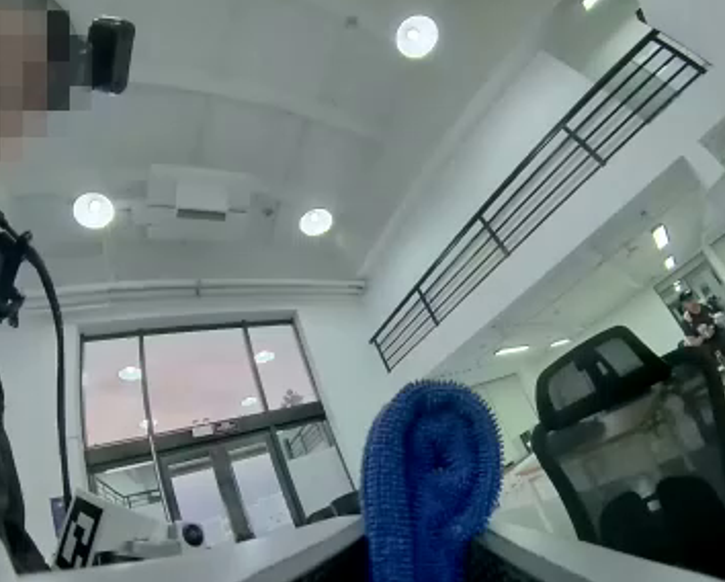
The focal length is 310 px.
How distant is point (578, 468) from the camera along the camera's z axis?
584 millimetres

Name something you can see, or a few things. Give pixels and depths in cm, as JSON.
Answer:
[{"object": "cloth", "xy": [427, 470], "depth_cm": 8.1}, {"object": "chair", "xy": [668, 470], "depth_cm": 39.8}]

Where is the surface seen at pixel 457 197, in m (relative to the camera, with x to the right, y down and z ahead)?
(1.329, -1.384, 4.381)

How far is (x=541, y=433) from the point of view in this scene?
0.709 meters

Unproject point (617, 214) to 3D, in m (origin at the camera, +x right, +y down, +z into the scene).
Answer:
(2.498, -0.917, 2.534)

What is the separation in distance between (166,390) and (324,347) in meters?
2.509

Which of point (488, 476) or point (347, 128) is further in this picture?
point (347, 128)

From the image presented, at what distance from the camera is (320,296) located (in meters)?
5.884

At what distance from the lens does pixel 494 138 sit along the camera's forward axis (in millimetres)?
3920

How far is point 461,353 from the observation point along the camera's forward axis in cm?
429.3

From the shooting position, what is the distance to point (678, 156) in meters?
1.970

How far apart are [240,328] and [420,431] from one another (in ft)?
18.119

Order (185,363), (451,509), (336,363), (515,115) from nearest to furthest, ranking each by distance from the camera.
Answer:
(451,509) < (515,115) < (185,363) < (336,363)

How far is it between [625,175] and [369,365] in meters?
4.573

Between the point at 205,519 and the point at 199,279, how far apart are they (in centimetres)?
331.1

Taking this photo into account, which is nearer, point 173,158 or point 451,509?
point 451,509

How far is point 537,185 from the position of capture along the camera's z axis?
3.342 meters

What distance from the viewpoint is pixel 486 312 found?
12.347 feet
